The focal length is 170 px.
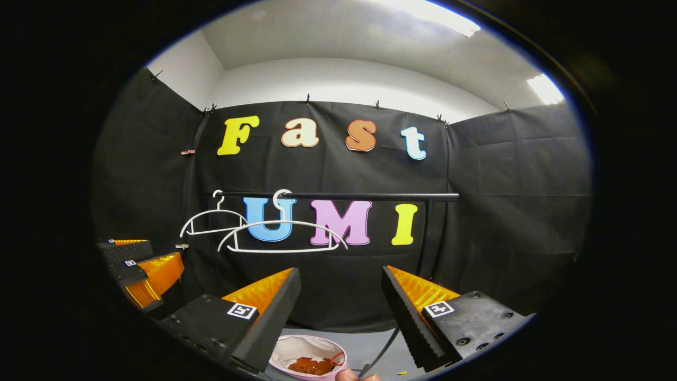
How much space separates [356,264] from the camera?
0.939 metres

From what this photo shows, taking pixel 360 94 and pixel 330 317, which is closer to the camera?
pixel 330 317

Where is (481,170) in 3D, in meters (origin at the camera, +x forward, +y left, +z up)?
(0.824, -0.934, 0.183)

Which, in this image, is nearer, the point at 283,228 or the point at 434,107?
the point at 283,228

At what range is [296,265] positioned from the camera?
907mm

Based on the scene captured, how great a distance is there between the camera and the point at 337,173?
3.218 ft

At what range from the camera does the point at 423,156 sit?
3.546 feet

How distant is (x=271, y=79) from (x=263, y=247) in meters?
1.554

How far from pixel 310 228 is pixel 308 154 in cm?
49.6

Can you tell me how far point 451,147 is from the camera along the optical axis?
3.603 ft

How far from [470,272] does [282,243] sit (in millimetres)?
1231

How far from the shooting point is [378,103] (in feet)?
3.764

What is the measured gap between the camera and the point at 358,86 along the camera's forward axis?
118.0cm

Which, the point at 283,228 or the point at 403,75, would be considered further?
the point at 403,75

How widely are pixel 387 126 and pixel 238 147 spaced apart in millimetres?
1018

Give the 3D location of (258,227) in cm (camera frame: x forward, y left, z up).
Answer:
(88.5, 46.9, -21.4)

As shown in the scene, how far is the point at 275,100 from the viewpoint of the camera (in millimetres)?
1060

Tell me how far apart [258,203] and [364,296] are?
3.124 feet

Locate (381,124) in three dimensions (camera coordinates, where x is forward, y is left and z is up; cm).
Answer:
(108.4, -29.2, 56.5)

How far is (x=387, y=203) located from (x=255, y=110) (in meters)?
1.117

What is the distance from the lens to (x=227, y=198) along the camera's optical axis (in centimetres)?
86.9
